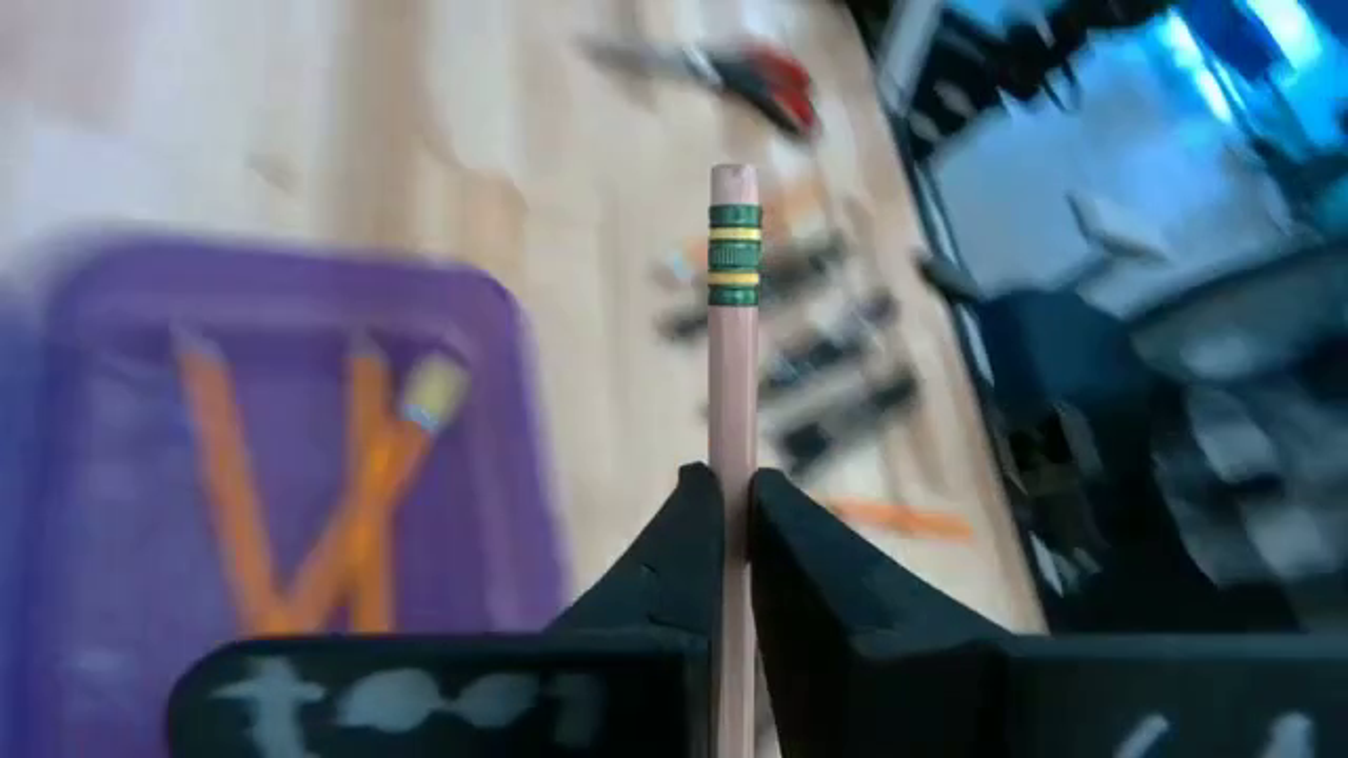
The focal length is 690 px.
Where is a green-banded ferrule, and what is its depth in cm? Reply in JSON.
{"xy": [738, 220], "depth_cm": 9.6}
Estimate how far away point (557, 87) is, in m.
0.369
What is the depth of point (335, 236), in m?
0.267
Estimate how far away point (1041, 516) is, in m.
0.429
